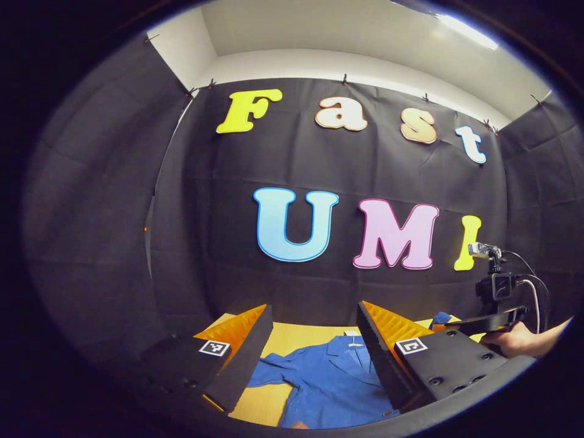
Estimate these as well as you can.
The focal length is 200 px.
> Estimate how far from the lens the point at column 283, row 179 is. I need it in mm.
782 mm
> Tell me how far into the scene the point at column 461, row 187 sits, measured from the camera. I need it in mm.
652 mm
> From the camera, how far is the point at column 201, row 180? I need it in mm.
821 mm
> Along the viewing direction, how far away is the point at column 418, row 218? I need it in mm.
689 mm
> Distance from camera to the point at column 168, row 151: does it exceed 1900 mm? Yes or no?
no
